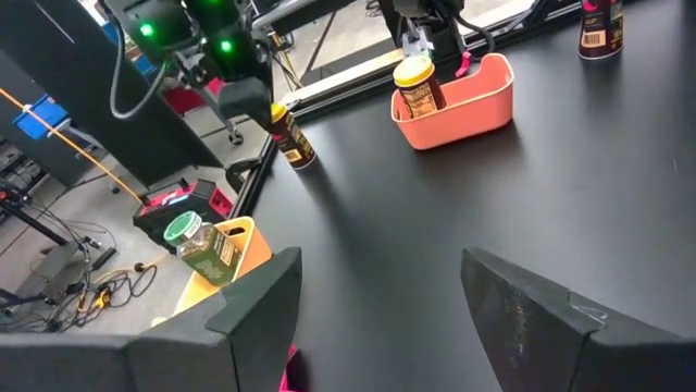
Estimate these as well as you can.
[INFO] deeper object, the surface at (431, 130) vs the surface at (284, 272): the surface at (431, 130)
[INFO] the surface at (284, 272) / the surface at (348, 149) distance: 506 mm
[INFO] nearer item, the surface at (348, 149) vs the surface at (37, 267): the surface at (348, 149)
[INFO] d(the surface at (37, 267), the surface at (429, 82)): 3649 mm
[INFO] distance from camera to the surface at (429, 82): 431 mm
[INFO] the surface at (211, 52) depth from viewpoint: 443 mm
